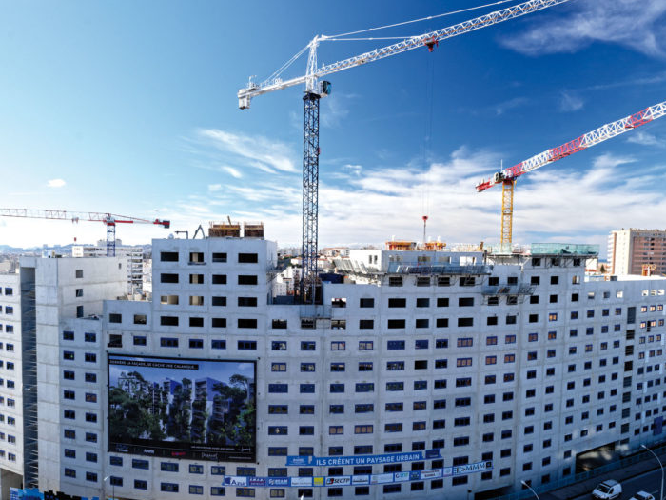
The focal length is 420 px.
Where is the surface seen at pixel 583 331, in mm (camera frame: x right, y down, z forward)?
(36296, 12242, 63964)

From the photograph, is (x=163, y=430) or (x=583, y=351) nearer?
(x=163, y=430)

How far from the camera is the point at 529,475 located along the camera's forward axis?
57.9 m

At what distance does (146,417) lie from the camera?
1918 inches

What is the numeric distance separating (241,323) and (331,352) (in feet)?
37.4

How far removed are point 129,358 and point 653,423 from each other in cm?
8405

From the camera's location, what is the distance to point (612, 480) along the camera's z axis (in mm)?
57715

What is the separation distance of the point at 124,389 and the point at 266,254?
78.9 ft

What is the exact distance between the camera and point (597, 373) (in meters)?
65.7

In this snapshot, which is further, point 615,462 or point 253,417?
point 615,462

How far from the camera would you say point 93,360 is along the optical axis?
50460 mm

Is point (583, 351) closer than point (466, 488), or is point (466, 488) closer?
point (466, 488)

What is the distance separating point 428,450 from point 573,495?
831 inches

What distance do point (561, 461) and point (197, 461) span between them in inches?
2004

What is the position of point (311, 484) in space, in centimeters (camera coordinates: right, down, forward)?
(-265, 2792, 4851)

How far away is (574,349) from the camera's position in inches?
2473

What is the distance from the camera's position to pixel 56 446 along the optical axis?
5089 centimetres

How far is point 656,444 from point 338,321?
63694mm

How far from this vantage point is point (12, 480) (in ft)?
182

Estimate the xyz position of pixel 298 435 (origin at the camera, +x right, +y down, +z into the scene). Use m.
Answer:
(-4.26, 22.26, 49.01)

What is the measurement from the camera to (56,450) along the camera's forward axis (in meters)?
50.9
